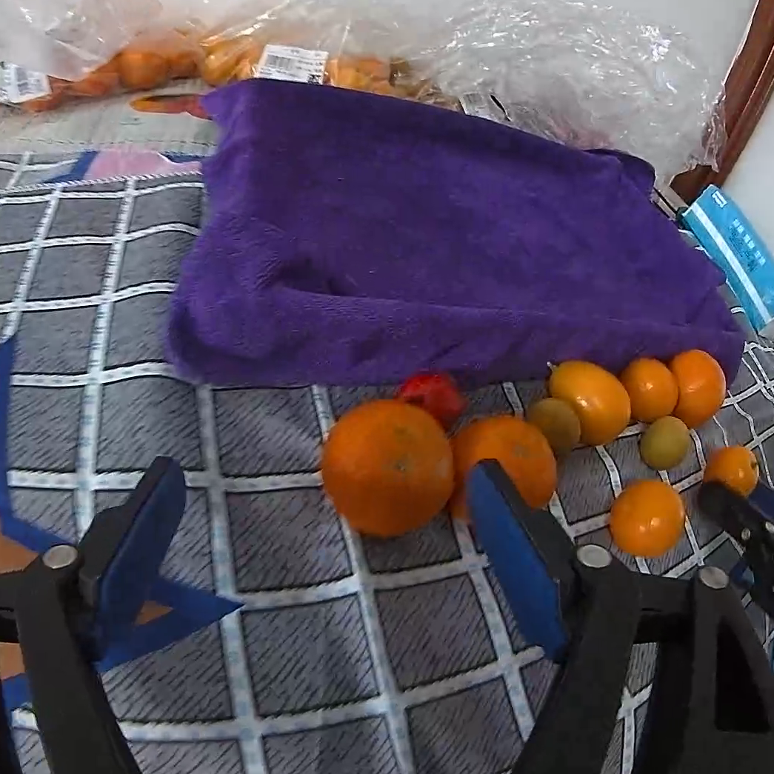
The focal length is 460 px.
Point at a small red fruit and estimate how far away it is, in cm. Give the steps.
Location: (430, 390)
Edge pixels: (409, 378), (462, 412)
Size in pixels = sqrt((462 - 409)^2 + (412 - 378)^2) = 63 px
True size ≈ 2.3 cm
Depth = focal length * true size / size in pixels = 460 * 2.3 / 63 = 16.8 cm
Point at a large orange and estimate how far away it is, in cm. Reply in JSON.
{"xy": [385, 457], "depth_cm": 12.4}
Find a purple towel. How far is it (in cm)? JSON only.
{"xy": [377, 239], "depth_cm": 22.5}
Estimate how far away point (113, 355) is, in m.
0.15
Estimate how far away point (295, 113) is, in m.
0.26
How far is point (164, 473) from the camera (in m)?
0.10
